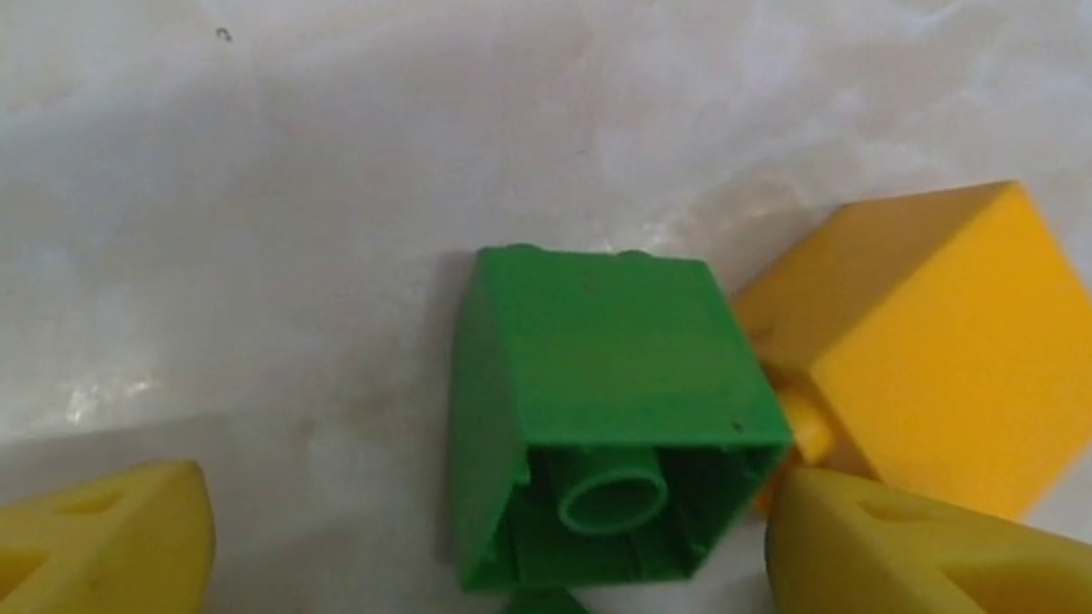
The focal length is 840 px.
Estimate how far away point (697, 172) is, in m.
0.125
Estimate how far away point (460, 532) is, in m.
0.103
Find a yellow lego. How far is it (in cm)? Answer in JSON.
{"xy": [942, 335], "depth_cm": 9.6}
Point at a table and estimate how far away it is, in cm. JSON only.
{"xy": [246, 7], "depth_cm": 11.1}
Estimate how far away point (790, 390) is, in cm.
9.6
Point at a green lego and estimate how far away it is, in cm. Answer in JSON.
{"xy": [608, 399], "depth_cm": 8.9}
